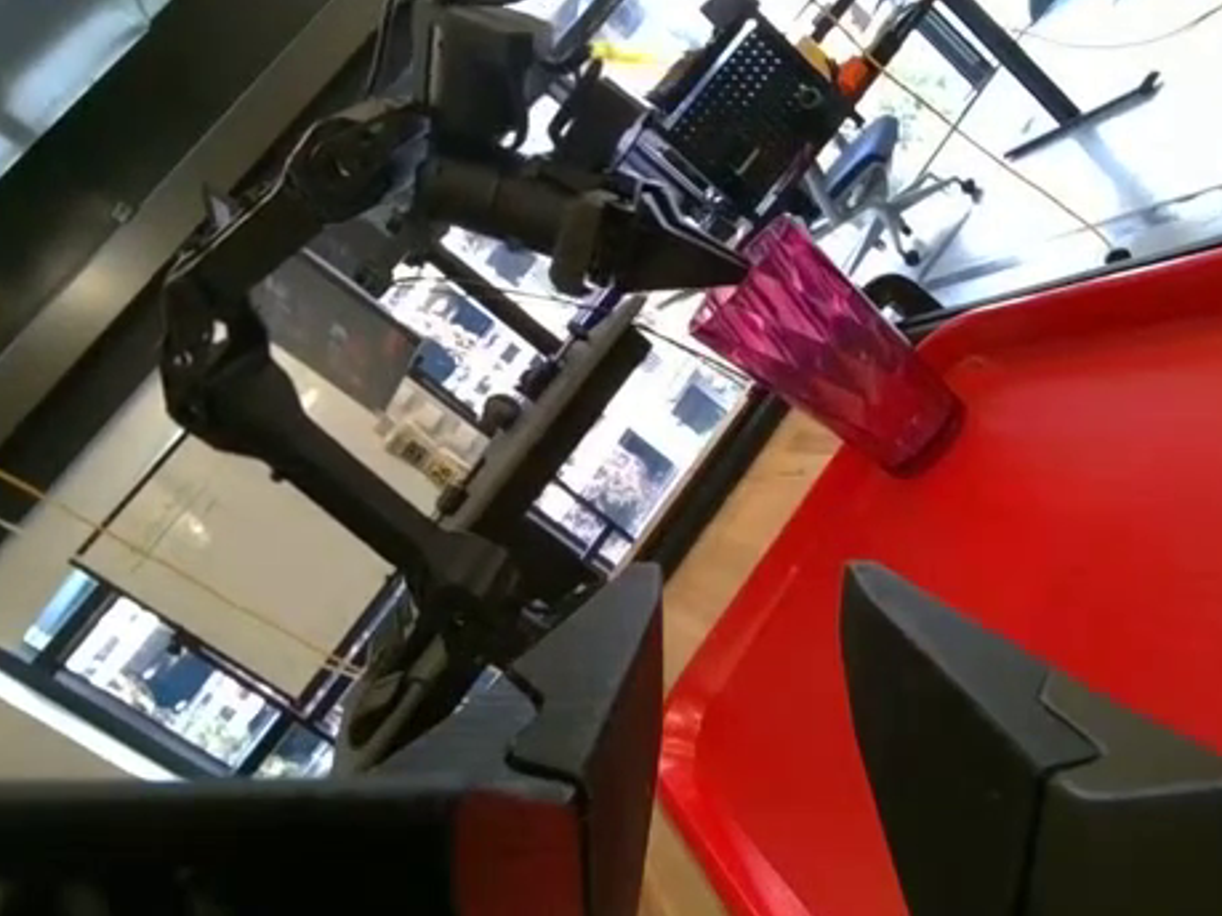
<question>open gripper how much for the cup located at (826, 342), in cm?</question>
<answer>Around 7.1 cm.</answer>
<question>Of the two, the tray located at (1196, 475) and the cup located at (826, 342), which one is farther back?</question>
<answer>The cup.</answer>
